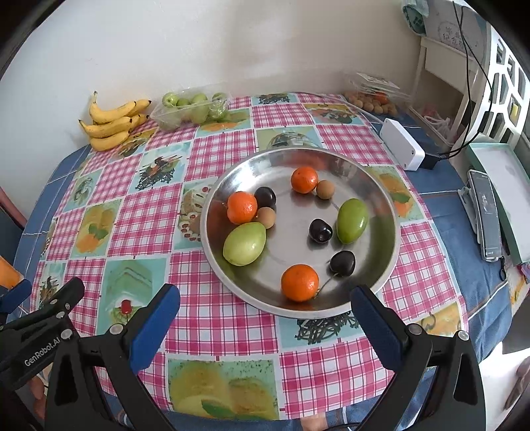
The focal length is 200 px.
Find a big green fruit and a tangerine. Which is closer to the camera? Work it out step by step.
Big green fruit: at (352, 219), depth ≈ 21.2 cm
Tangerine: at (298, 283), depth ≈ 18.0 cm
Compare the depths: 18.0 < 21.2
Closer: tangerine
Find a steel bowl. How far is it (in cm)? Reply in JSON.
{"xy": [290, 246], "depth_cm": 23.5}
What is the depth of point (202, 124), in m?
0.402
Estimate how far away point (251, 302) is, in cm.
17.1
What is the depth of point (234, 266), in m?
0.213
